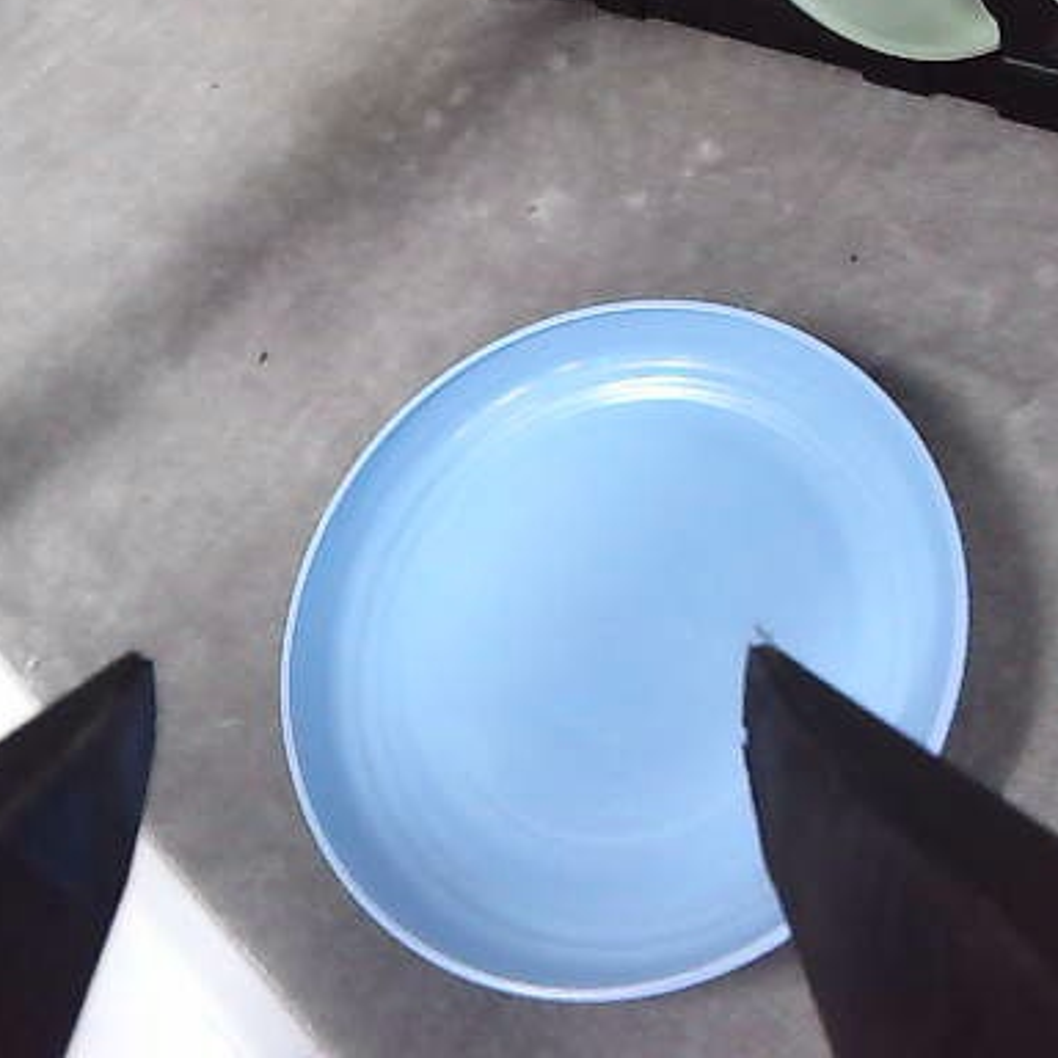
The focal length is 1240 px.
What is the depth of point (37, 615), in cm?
48.3
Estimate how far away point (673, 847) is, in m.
0.320
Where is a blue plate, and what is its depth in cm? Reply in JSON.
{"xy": [637, 491], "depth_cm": 37.5}
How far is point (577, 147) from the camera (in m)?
0.471
